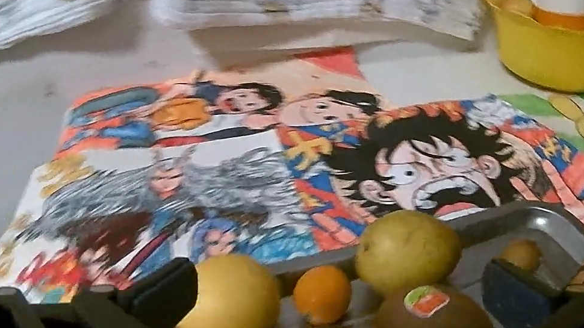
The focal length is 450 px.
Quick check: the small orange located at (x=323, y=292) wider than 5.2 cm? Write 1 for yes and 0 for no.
0
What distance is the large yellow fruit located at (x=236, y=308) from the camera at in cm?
21.9 cm
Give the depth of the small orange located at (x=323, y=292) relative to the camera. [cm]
24.6 cm
